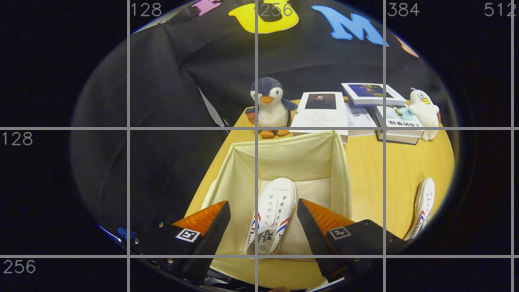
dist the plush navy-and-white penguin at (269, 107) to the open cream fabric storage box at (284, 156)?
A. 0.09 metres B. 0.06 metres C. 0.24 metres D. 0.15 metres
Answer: C
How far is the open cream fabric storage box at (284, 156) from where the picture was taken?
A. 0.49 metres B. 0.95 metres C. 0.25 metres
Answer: C
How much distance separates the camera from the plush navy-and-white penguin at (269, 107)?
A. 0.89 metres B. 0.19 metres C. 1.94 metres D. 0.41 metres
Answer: D
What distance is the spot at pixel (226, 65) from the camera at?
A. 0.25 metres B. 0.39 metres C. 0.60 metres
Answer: C
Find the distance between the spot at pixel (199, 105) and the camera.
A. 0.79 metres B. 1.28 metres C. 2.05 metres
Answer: A
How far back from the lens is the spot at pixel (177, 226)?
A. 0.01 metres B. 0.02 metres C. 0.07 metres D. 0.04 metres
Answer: C
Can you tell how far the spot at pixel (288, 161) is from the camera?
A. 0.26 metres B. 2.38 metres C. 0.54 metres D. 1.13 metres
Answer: A
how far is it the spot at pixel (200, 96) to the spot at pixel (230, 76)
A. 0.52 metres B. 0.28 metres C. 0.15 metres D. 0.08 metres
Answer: B
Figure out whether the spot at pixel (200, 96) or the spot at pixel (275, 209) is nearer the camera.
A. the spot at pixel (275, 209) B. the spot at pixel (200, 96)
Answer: A
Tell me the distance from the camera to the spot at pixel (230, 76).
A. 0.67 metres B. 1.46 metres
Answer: A
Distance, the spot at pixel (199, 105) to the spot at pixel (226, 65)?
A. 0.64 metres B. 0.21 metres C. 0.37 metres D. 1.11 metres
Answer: C
